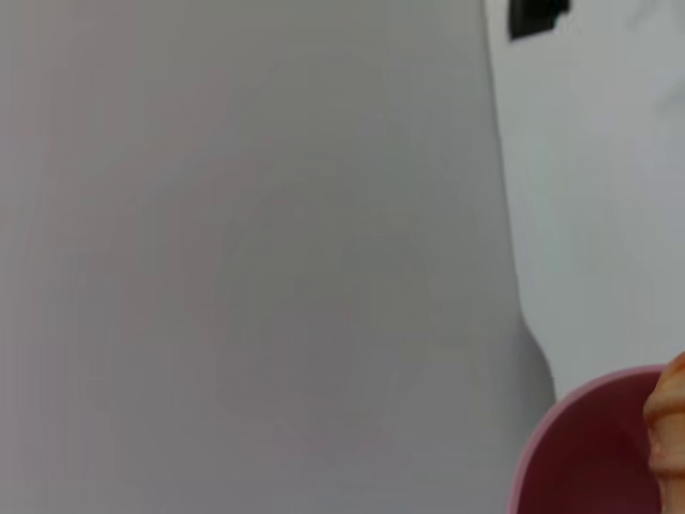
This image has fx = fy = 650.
(1) Give the 3D distance separating the spot at pixel column 122, row 441 and the spot at pixel column 436, row 145. I need it in mm. Format: JSON
Solution: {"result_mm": 313}
(2) is the spot at pixel column 240, row 495 closer than 900 millimetres to the camera
Format: JSON
Solution: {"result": true}
(3) Need the closer of the spot at pixel column 483, row 112 and the spot at pixel column 18, row 387 to the camera. Format: JSON
Solution: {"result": "spot at pixel column 18, row 387"}
(4) Give me the range from the camera to the spot at pixel column 122, row 441. I need it in mm. Format: JSON
Solution: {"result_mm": 368}
(5) Quick check: how far is the spot at pixel column 665, row 266 from the spot at pixel column 483, row 112 (mm)? Format: JSON
Solution: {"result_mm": 217}
(6) Would the spot at pixel column 436, row 145 be farther from the viewpoint than the spot at pixel column 665, row 266? Format: JSON
Solution: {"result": true}
